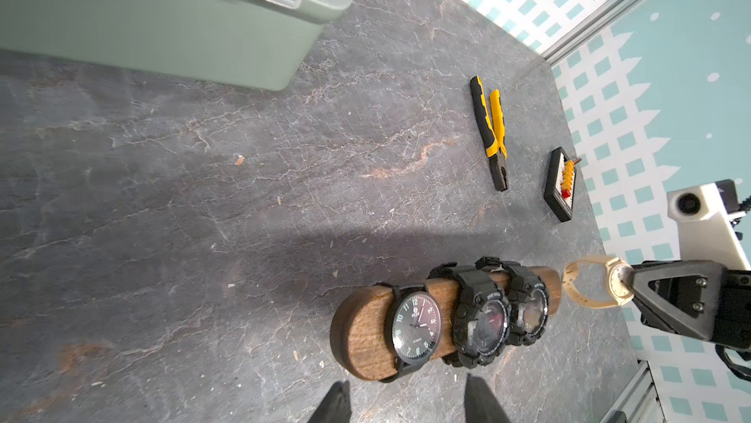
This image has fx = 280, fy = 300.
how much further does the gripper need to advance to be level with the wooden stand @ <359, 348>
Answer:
About 4.9 centimetres
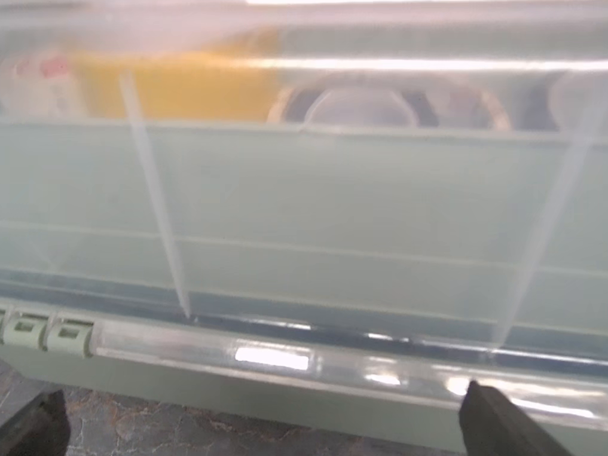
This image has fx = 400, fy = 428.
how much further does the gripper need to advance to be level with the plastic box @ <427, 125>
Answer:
About 3.1 centimetres
